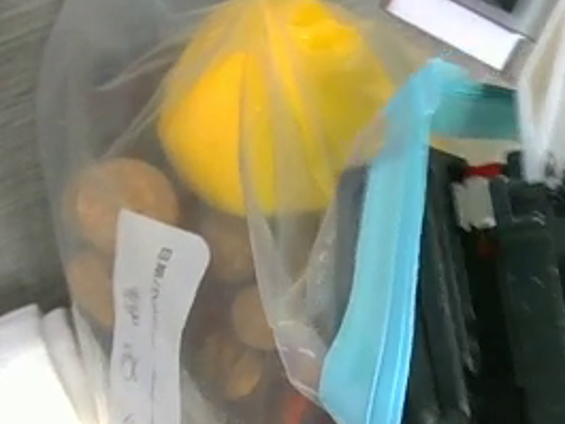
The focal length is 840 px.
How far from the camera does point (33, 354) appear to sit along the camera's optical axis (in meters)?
0.29

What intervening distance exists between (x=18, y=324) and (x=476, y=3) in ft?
0.66

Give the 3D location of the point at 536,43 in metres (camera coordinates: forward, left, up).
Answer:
(0.179, -0.054, 0.036)

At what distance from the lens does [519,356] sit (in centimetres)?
14.8

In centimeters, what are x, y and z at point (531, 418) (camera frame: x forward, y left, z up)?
(14.5, -4.5, -3.7)

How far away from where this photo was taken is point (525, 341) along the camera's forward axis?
0.485ft

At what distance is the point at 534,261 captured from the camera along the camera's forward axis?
151 millimetres

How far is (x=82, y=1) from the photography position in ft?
1.08

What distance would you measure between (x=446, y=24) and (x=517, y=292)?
68 mm

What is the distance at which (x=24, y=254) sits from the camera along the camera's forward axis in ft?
1.10

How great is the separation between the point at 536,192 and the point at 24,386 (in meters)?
0.20

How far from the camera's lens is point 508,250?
0.15m

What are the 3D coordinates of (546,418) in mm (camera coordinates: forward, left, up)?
(144, -48, -37)

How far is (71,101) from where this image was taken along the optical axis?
0.32 metres

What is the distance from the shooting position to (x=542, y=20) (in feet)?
0.59
